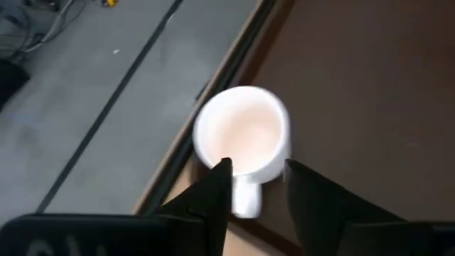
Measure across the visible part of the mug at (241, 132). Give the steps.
Real size ≈ 10.0 cm
Opposite edges: (218, 94), (271, 180)
Size in the image = √((271 − 218)² + (180 − 94)²) = 101 px
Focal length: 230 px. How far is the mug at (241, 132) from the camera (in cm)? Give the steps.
Distance from the camera = focal length × real size / size in the image = 230 × 10.0 / 101 = 22.8 cm
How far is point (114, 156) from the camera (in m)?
1.325
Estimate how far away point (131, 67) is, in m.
1.538
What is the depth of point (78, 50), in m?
1.786
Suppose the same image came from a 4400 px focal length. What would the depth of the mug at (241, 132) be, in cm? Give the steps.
Distance from the camera = focal length × real size / size in the image = 4400 × 10.0 / 101 = 435.6 cm
